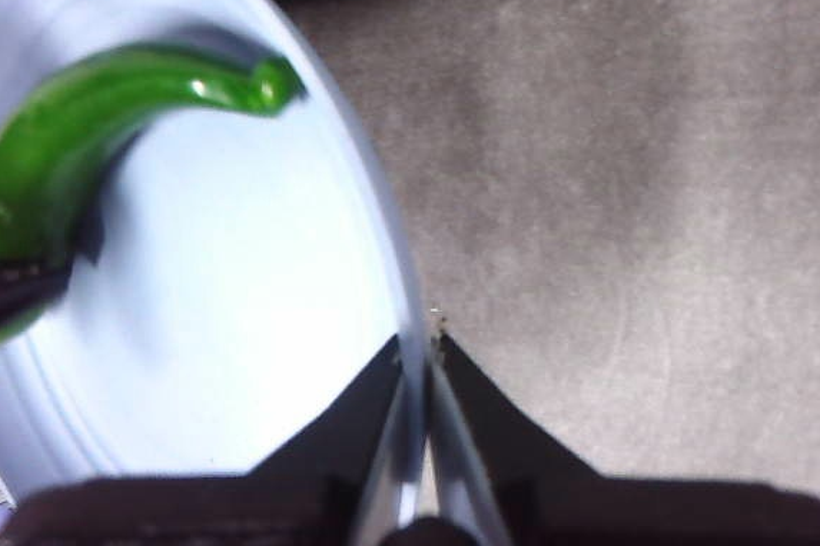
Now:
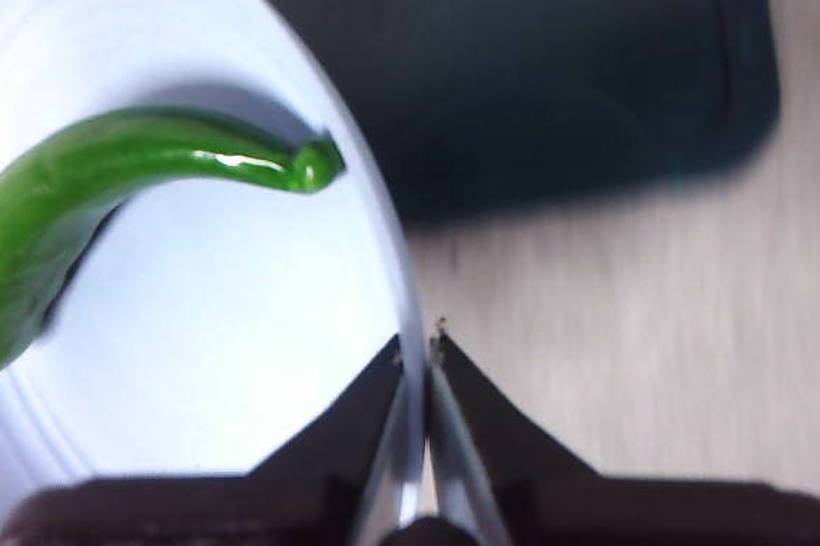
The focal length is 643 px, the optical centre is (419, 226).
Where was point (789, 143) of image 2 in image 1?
out of view
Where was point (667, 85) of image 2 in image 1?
out of view
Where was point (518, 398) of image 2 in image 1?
[627, 164]
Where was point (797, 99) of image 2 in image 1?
out of view
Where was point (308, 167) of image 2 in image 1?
moved
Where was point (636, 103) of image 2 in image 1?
out of view
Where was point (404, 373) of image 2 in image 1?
on the gripper
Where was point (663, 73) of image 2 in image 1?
out of view
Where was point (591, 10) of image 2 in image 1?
out of view
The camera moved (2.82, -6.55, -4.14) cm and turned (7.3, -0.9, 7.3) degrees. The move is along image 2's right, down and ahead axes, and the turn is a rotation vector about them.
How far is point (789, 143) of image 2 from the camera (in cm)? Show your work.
Match in image 1: out of view, so can't triangulate
Estimated depth: about 19.2 cm
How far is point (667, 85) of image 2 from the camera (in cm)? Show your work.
Match in image 1: out of view, so can't triangulate
Estimated depth: about 20.4 cm
